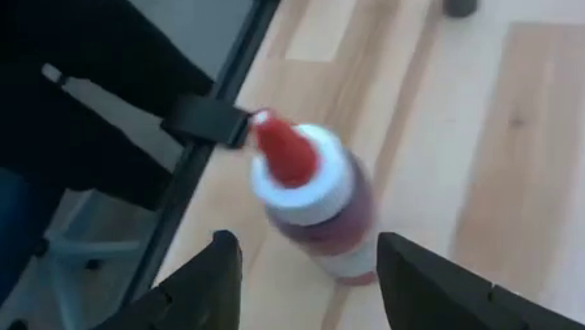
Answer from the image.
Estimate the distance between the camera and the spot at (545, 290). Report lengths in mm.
Looking through the camera, the spot at (545, 290) is about 173 millimeters away.
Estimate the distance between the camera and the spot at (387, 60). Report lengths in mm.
The z-distance from the camera to the spot at (387, 60) is 243 millimeters.
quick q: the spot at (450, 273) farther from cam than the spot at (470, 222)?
no
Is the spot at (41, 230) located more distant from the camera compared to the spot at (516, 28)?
yes
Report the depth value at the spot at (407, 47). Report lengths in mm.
The range from the camera to the spot at (407, 47) is 243 millimeters.
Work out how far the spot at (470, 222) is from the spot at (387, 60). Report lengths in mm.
Straight-line distance, the spot at (470, 222) to the spot at (387, 60): 102 millimeters.
